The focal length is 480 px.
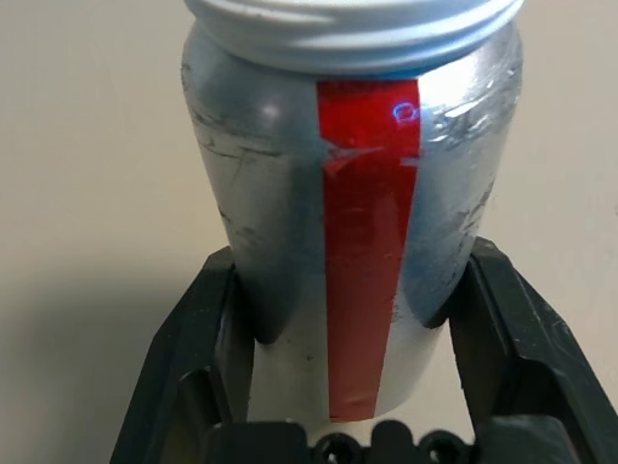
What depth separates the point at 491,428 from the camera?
6.1 centimetres

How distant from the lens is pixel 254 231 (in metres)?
0.080

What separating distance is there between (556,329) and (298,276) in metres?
0.046

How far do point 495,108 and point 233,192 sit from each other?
40 mm

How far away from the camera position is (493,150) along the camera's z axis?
72 millimetres

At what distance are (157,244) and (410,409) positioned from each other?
102mm

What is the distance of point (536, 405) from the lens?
0.260ft

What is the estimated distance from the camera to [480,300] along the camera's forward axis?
94 millimetres

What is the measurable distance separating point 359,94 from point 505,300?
0.173ft

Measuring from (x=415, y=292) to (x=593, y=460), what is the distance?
0.123 feet

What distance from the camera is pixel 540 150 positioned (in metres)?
0.212

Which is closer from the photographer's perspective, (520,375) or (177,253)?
(520,375)

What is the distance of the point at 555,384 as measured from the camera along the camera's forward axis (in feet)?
0.244

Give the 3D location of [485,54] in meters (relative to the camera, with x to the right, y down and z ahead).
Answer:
(0.023, -0.023, 0.063)

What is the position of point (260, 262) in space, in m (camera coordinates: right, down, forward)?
(-0.009, 0.006, 0.087)

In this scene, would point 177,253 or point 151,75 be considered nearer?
point 177,253

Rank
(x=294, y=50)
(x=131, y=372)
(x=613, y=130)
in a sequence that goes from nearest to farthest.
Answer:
1. (x=294, y=50)
2. (x=131, y=372)
3. (x=613, y=130)

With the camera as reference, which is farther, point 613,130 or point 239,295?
point 613,130

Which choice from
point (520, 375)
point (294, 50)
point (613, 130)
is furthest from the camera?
point (613, 130)

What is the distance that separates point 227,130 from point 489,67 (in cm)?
3.6

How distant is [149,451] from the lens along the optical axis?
2.72 inches

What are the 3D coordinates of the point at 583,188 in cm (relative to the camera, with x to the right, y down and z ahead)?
(11.3, -1.8, 19.7)

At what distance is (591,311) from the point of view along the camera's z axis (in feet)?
0.526
